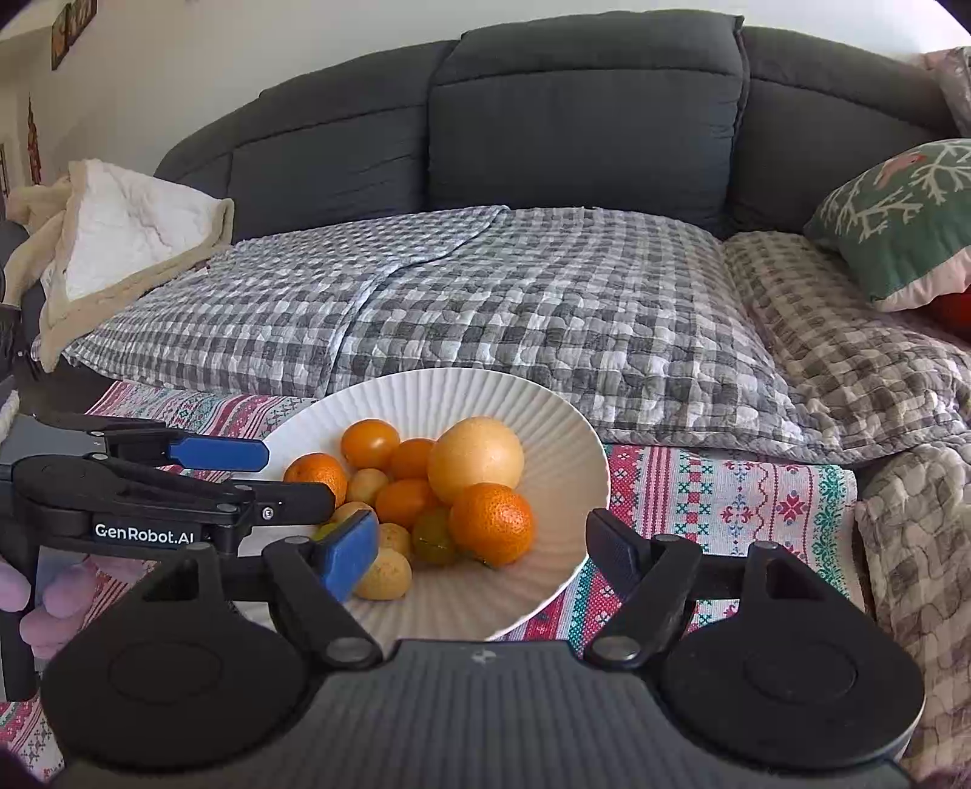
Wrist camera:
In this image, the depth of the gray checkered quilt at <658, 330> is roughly 29.4 centimeters.
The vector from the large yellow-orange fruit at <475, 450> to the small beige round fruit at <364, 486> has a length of 7.1 centimeters.
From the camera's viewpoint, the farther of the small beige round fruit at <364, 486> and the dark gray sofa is the dark gray sofa.
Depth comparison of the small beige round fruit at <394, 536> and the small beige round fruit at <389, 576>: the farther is the small beige round fruit at <394, 536>.
